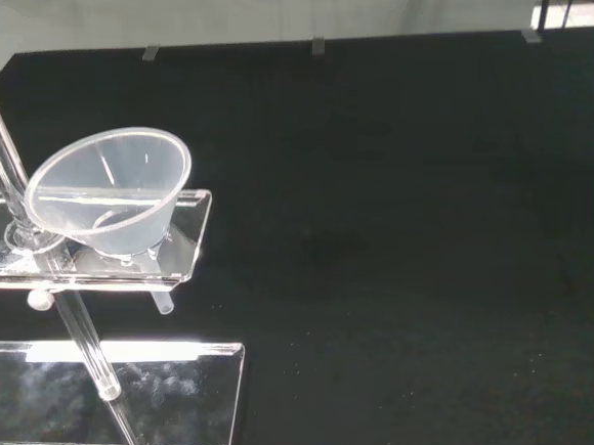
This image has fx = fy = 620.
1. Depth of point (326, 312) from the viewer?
538 millimeters
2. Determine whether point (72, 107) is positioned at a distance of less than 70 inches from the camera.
yes
